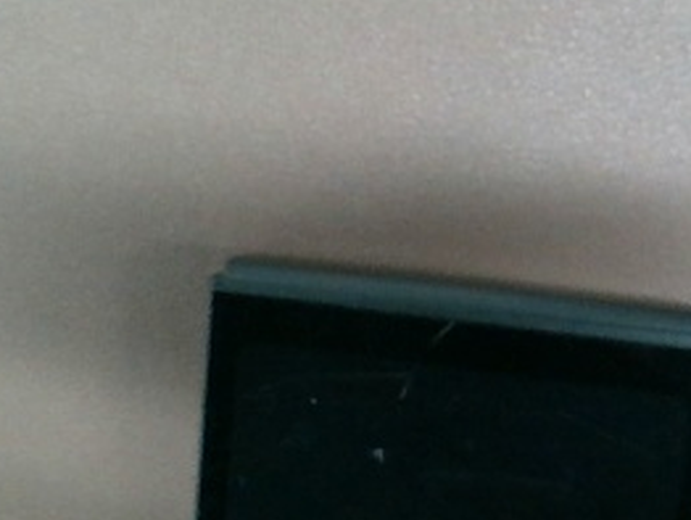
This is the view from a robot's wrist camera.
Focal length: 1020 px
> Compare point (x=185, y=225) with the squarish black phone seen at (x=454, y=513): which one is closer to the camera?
squarish black phone seen at (x=454, y=513)
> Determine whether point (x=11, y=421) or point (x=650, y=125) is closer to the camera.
point (x=650, y=125)
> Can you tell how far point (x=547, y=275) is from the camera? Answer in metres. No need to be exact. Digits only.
0.15
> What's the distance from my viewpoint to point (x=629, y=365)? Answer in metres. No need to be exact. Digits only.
0.13
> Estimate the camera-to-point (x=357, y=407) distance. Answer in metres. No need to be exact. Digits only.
0.14
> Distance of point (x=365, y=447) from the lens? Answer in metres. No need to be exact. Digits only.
0.14
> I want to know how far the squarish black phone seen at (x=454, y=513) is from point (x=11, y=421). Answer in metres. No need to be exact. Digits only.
0.08
